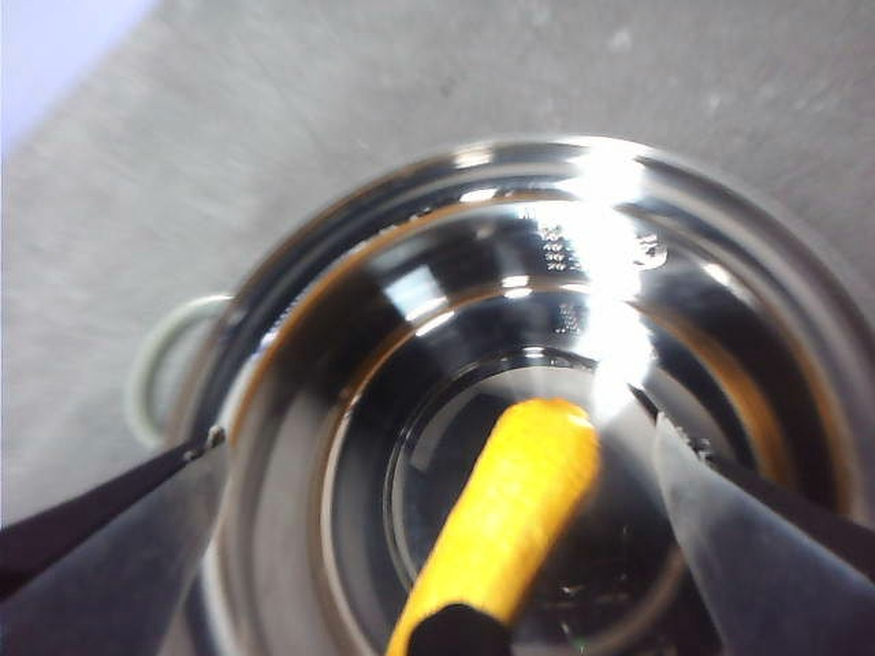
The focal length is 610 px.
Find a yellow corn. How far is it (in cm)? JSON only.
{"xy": [507, 520], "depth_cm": 22.4}
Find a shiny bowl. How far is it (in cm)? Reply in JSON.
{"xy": [274, 315], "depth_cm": 23.8}
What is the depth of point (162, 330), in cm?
25.7
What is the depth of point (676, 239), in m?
0.22
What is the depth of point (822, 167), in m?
0.34
